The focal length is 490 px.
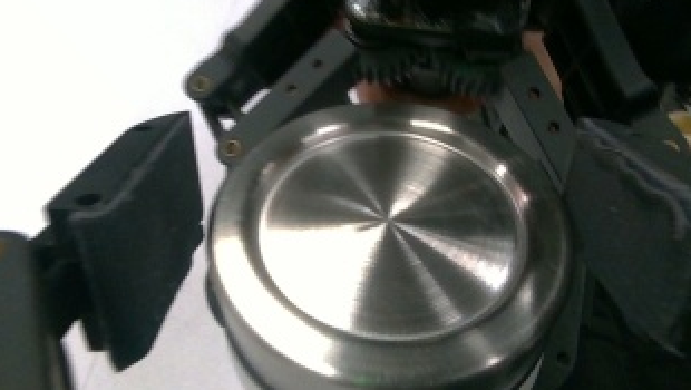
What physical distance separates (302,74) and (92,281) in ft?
0.261

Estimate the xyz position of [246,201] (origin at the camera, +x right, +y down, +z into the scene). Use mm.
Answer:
(-20, 1, 96)

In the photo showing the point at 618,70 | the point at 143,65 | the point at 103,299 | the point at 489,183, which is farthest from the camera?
the point at 143,65

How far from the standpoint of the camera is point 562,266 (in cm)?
8.4

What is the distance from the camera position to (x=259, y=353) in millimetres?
82

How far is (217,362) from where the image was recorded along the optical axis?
249mm

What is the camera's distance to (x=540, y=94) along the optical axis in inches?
5.11

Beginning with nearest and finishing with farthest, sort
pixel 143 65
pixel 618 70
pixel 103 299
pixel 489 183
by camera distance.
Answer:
pixel 103 299
pixel 489 183
pixel 618 70
pixel 143 65

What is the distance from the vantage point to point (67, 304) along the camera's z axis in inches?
2.83

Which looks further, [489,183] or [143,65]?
[143,65]

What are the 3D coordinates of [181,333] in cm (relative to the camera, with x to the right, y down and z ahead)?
(-8.7, 7.3, 25.8)

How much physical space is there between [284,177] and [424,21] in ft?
0.197

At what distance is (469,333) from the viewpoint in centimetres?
7.7

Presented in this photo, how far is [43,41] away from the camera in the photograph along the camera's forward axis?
16.36 inches

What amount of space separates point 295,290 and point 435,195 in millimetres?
33

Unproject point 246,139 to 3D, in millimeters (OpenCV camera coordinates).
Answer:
(-26, -15, 127)

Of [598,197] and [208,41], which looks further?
[208,41]

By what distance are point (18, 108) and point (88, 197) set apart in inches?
14.19

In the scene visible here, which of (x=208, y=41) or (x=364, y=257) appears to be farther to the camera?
(x=208, y=41)

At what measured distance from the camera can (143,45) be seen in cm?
41.3

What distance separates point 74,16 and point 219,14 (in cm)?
13.0

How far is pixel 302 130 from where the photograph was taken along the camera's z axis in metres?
0.107

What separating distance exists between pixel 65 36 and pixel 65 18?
28 mm
